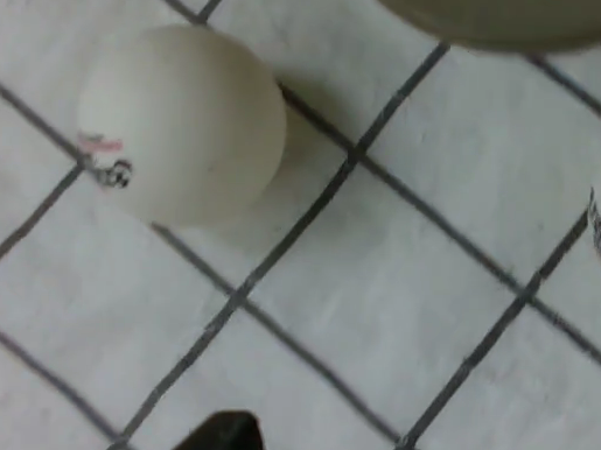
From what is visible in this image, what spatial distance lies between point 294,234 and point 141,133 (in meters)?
0.044

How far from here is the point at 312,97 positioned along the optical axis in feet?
0.775

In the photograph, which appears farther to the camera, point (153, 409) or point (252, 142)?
point (153, 409)

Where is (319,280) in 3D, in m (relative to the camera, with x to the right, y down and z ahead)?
(0.004, 0.012, 0.232)

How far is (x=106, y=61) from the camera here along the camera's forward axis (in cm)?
21.8

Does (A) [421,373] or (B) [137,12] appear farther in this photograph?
(B) [137,12]

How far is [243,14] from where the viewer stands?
0.798 feet

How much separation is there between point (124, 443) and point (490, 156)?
0.100m

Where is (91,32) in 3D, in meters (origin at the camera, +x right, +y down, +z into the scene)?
(-0.046, -0.044, 0.253)

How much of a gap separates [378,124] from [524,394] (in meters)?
0.066

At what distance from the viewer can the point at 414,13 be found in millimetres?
142

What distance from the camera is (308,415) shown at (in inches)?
9.00

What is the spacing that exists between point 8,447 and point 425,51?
4.91 inches

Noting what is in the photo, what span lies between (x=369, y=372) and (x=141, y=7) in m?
0.098

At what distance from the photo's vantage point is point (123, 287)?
0.243 m

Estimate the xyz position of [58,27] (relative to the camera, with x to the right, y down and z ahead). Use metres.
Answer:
(-0.054, -0.045, 0.255)

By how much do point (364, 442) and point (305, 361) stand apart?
2.1 centimetres

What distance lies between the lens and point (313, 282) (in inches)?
9.13

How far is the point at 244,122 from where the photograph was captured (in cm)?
21.0

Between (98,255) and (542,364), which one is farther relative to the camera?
(98,255)

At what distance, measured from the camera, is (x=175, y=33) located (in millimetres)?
215
